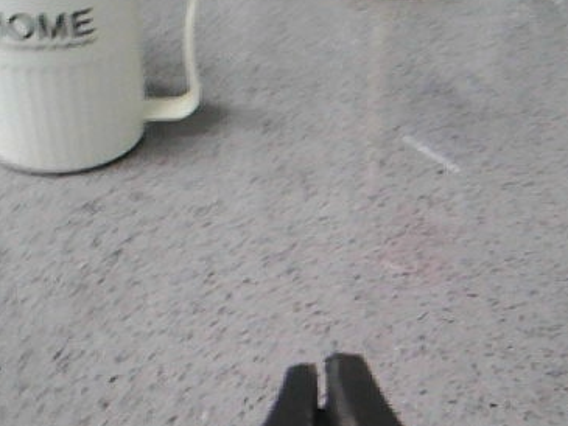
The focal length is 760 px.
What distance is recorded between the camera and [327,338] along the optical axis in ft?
0.927

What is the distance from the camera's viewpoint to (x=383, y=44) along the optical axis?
0.496m

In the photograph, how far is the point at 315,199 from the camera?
35.3 cm

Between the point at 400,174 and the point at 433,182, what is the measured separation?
0.016 meters

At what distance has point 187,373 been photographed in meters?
0.267

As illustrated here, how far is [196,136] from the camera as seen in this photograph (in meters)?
0.395

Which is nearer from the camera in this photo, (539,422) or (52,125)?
(539,422)

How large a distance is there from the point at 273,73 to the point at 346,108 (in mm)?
57

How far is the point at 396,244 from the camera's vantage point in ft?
1.076

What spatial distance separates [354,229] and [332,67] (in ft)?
0.529

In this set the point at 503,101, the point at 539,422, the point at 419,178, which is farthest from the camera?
the point at 503,101

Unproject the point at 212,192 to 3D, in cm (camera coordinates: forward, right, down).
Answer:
(35.5, -3.3, -1.0)

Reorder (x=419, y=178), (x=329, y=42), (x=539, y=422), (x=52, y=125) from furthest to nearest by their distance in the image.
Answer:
1. (x=329, y=42)
2. (x=419, y=178)
3. (x=52, y=125)
4. (x=539, y=422)

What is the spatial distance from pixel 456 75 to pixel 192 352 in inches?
10.64

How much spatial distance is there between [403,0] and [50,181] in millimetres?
316

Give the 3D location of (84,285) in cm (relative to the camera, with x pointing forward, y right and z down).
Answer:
(30.2, -7.7, 2.8)

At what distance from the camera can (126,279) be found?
30.5 centimetres

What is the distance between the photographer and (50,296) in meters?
0.296

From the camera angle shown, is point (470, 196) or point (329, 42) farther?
point (329, 42)

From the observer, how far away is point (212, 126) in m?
0.403

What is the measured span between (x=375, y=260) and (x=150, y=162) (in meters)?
0.124

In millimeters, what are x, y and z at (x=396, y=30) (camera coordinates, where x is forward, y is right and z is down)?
(516, 76, -124)

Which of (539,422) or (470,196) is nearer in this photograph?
(539,422)
